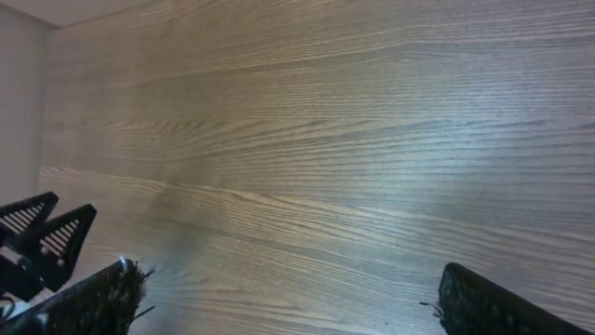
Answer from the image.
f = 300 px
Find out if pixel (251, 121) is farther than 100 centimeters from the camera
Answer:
no
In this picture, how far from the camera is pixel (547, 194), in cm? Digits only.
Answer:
32.8
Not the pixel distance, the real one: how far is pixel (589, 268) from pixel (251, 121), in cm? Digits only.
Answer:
46.8
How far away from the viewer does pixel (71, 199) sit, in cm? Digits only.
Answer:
76.5
